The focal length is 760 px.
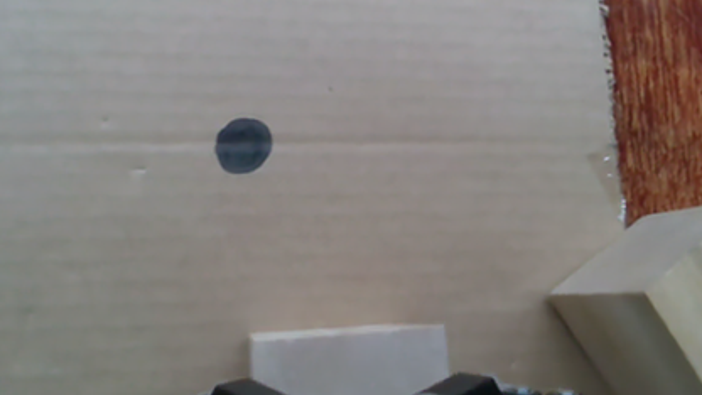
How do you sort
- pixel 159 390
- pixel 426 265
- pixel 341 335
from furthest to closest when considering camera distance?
1. pixel 426 265
2. pixel 159 390
3. pixel 341 335

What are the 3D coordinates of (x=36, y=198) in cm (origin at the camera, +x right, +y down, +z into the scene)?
(-11.3, 0.0, 27.9)

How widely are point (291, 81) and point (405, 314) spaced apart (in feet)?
0.330

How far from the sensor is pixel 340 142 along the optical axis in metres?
0.298

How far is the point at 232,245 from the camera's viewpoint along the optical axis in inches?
11.26

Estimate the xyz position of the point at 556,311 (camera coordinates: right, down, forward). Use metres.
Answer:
(0.081, 0.045, 0.303)

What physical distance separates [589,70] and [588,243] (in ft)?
0.243

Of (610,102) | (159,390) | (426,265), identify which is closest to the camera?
(159,390)

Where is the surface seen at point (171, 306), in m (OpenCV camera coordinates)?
(-0.065, 0.039, 0.280)

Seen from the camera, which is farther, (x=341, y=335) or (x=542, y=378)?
(x=542, y=378)

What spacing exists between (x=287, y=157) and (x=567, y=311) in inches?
4.84

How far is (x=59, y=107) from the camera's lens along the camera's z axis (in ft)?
0.933

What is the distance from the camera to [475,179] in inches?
12.01

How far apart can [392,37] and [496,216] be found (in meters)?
0.084

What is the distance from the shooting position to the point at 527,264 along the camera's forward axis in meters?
0.304

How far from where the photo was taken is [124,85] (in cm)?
28.8

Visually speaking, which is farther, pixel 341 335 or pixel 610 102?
pixel 610 102

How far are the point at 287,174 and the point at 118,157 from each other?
62 millimetres

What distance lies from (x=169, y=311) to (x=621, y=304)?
159 millimetres

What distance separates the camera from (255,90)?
0.970 ft

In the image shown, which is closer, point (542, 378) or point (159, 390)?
point (159, 390)

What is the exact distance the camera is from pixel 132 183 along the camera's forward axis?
284 mm

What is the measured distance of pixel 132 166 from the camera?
0.934 ft
